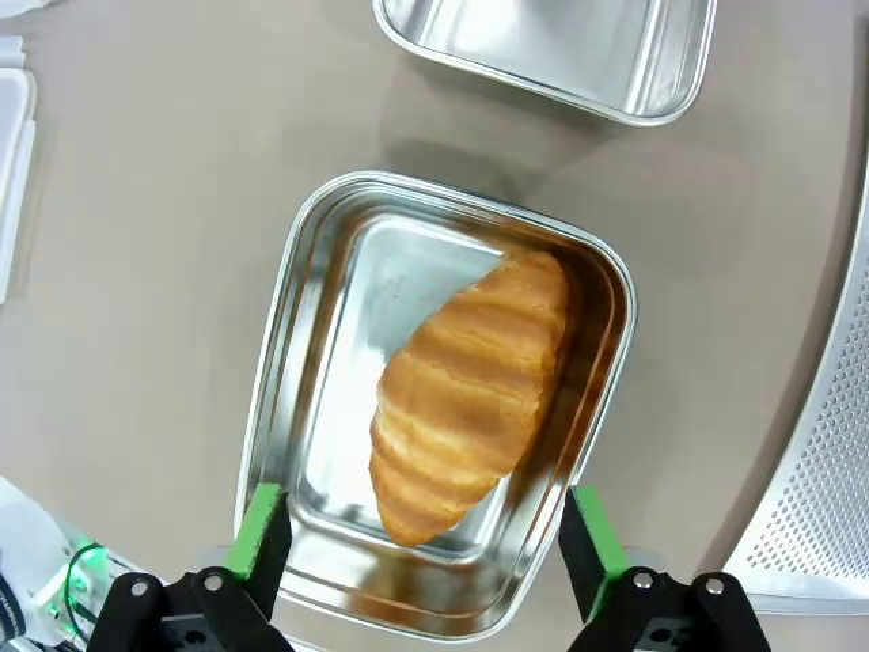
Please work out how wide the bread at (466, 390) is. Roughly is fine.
My estimate is 6 centimeters.
